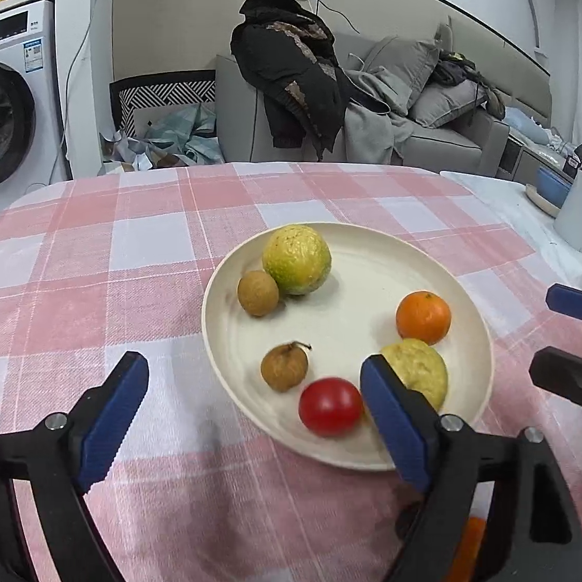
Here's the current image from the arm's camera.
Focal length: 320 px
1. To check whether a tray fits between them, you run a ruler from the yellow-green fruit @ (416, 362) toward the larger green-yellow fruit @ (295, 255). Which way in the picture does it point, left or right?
left
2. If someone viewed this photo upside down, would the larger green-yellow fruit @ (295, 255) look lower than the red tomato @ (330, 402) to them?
yes
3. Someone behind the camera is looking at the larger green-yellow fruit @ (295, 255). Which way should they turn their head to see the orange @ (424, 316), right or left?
right
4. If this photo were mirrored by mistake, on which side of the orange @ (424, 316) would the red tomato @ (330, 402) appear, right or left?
right
